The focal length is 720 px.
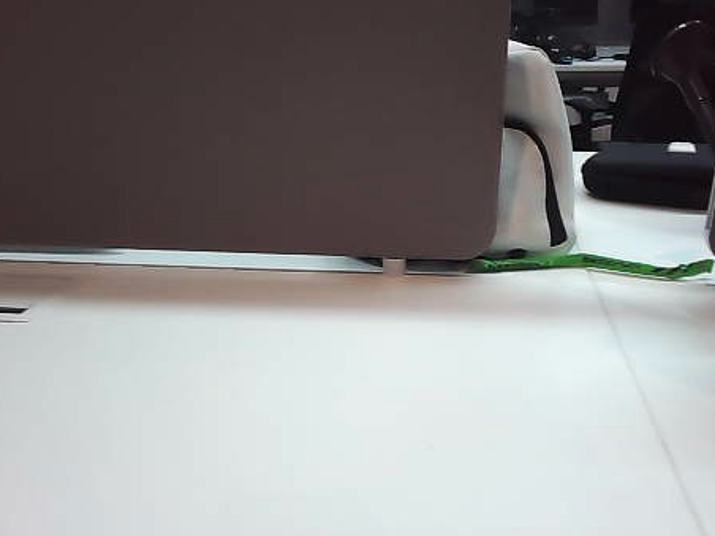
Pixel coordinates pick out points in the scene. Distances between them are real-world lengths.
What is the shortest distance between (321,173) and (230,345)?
0.680 feet

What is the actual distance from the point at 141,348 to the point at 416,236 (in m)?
0.284

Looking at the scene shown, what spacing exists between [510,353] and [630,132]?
10.080ft

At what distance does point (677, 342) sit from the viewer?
581 mm

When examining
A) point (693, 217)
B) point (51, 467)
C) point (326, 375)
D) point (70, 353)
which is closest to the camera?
point (51, 467)

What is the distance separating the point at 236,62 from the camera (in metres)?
0.675

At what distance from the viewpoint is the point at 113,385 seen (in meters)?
0.520

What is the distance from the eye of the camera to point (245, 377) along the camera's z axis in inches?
20.81

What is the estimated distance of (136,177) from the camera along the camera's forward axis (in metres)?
0.728

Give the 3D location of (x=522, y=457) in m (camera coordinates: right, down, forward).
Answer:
(0.101, 0.116, 0.429)

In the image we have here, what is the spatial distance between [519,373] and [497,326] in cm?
8.7

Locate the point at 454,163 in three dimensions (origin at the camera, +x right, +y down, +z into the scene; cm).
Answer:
(9.2, -9.9, 68.3)

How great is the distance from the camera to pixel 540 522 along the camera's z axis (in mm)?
371

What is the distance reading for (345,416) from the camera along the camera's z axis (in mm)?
476

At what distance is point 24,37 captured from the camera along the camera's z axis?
0.692m

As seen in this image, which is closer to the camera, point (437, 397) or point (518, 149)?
point (437, 397)

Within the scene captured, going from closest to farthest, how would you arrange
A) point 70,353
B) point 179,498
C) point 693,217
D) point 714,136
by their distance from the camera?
point 179,498 → point 70,353 → point 714,136 → point 693,217

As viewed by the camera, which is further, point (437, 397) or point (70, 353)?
point (70, 353)

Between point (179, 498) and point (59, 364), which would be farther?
point (59, 364)

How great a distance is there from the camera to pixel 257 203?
0.722 metres

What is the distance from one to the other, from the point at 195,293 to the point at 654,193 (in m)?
0.666

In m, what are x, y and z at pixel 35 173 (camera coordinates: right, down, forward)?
(-0.318, -0.093, 0.739)

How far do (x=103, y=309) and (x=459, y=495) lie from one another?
395 millimetres
